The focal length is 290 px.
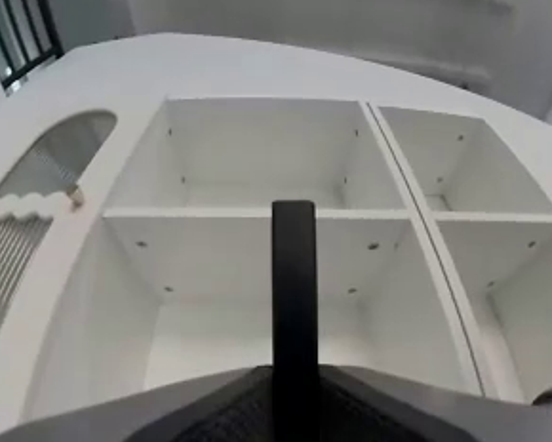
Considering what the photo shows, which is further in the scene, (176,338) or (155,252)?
(176,338)

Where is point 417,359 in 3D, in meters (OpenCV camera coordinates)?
(0.164, 0.162, 0.293)

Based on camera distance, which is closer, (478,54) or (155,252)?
(155,252)

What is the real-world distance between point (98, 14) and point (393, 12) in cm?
349.9

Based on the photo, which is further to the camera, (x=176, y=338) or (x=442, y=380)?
(x=176, y=338)

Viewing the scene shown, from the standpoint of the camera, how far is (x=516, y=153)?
17.45 inches

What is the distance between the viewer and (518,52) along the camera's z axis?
278.3 cm

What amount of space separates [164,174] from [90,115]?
0.192 metres

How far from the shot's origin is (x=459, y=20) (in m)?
2.725

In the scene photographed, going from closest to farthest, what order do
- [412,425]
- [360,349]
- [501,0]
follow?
[412,425], [360,349], [501,0]

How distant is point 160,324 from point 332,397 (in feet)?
1.549

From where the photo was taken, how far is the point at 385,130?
1.540 ft

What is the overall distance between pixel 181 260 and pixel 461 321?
1.178 ft

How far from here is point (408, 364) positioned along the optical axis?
31.6 cm

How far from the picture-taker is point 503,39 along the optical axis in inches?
107.52

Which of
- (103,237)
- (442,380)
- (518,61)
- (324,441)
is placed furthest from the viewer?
(518,61)

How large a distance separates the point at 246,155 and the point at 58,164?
0.370 meters

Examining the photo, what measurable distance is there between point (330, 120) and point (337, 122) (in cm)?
1.7

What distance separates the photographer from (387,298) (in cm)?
39.9

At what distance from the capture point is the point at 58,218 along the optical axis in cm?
31.4

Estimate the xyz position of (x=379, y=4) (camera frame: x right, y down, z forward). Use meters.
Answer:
(1.183, -2.578, 2.818)

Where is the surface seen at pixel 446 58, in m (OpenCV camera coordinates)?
(2.189, -2.158, 3.109)

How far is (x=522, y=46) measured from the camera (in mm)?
2711
